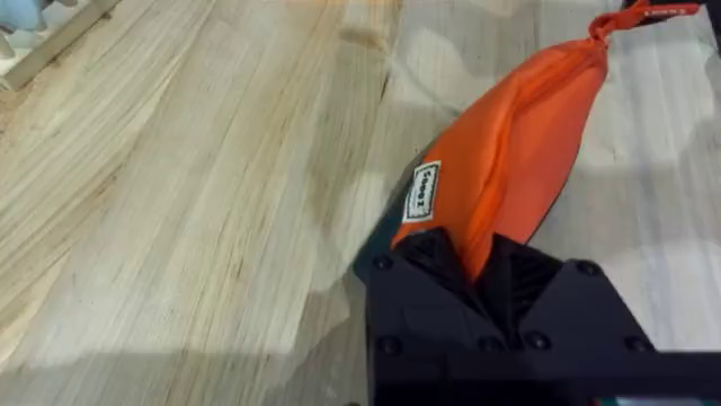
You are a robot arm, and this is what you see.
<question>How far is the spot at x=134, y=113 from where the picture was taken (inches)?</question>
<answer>Maybe 9.8in.</answer>
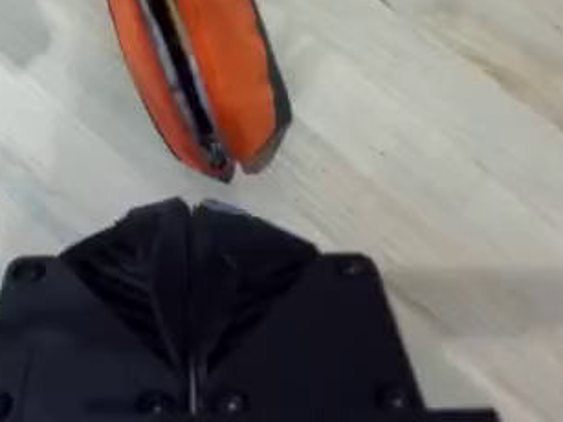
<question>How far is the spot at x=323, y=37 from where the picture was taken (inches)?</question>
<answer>Maybe 16.6in.</answer>
